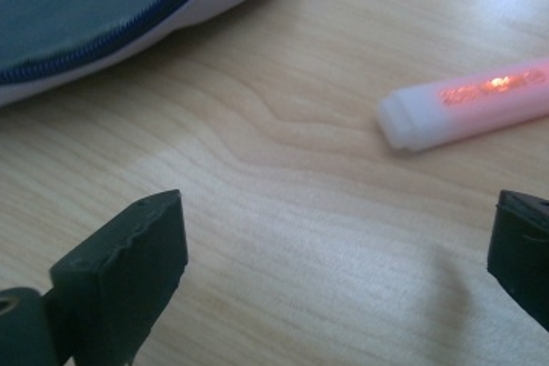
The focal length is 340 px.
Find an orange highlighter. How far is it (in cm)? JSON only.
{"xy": [503, 93], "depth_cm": 12.8}
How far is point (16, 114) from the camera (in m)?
0.14
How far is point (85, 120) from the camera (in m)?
0.14
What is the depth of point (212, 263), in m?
0.11
